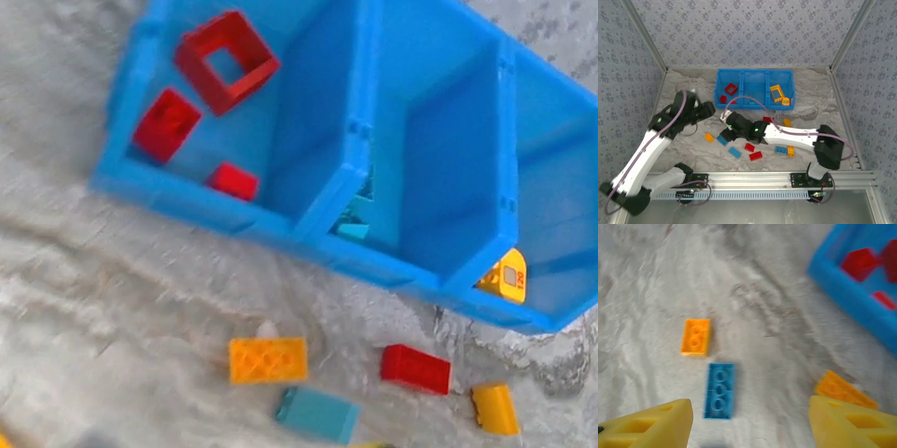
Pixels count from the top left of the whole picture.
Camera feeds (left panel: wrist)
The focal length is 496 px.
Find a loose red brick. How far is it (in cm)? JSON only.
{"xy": [415, 368], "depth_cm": 43.7}
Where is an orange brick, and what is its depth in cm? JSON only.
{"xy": [267, 359], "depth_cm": 37.6}
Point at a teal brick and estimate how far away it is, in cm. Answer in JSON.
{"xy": [317, 414], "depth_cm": 37.0}
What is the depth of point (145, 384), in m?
0.348
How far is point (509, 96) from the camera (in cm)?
42.5
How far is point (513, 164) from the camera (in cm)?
40.7
